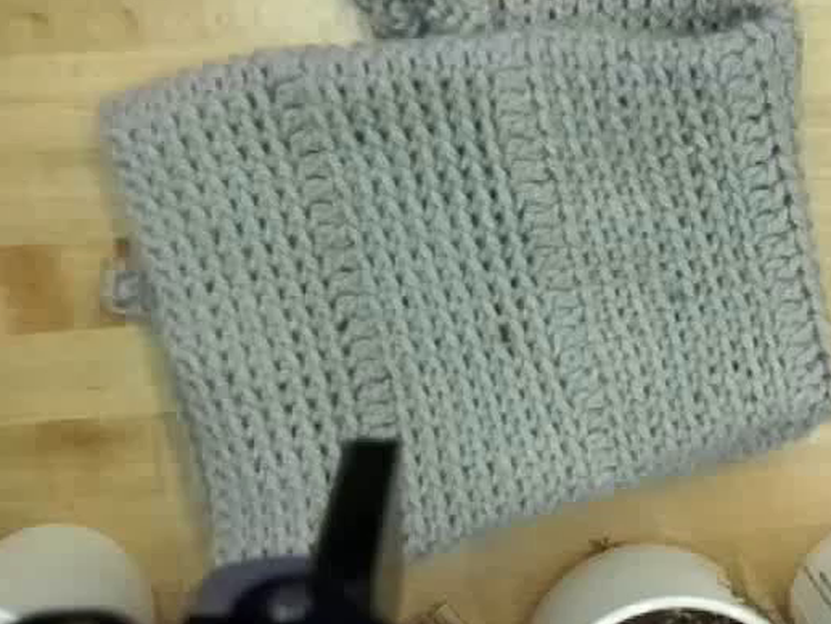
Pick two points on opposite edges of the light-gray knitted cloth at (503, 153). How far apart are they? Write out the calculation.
Physical size ~ 20.4 cm
Endpoints: (112, 273), (797, 63)
Size in the image = sqrt((797 - 112)**2 + (273 - 63)**2) = 716 px
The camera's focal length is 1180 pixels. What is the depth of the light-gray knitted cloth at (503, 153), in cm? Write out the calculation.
Depth = focal length * physical size / size in the image = 1180 * 20.4 / 716 = 33.6 cm
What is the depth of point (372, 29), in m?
0.340
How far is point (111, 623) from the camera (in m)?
0.110
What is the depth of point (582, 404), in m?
0.339
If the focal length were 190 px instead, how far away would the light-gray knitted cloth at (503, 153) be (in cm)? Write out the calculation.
Depth = focal length * physical size / size in the image = 190 * 20.4 / 716 = 5.4 cm
